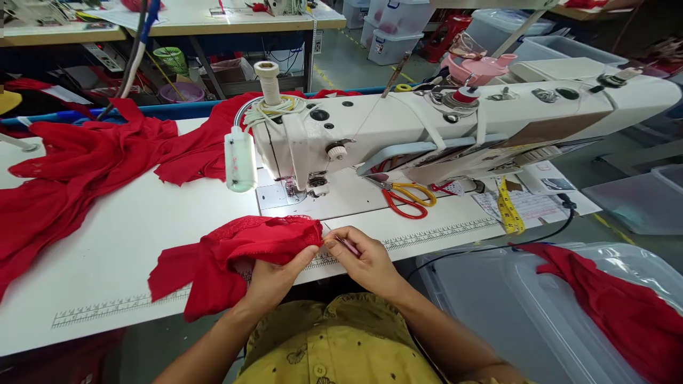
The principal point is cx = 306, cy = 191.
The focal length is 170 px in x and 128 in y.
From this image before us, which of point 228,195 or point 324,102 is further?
point 228,195

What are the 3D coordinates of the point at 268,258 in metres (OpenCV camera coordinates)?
(-0.048, 0.113, 0.212)

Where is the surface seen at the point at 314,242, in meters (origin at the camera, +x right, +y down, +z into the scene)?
(0.011, 0.095, 0.235)

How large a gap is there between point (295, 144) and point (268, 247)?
0.549 ft

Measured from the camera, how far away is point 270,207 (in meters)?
0.331

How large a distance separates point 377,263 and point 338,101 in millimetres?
243

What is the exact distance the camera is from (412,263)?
2.408 ft

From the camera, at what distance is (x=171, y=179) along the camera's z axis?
0.325 m

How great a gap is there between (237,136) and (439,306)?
3.320 feet

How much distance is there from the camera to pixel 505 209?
1.085 feet

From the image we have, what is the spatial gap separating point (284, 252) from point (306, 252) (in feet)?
0.096

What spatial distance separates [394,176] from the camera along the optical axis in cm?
38.6

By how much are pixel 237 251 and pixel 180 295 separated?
0.502 feet

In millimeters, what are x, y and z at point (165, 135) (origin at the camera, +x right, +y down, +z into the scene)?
(-336, -176, 399)

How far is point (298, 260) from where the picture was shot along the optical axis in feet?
0.703

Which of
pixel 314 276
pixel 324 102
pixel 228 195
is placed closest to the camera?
pixel 324 102

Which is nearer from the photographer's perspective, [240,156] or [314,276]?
[240,156]

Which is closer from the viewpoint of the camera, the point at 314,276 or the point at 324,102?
the point at 324,102

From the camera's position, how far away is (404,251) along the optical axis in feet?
0.996

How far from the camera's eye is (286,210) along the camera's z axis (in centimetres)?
32.6

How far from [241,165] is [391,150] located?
0.465 ft

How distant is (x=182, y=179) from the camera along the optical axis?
329 millimetres

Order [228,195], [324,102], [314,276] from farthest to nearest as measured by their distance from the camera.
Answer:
[228,195] > [314,276] > [324,102]
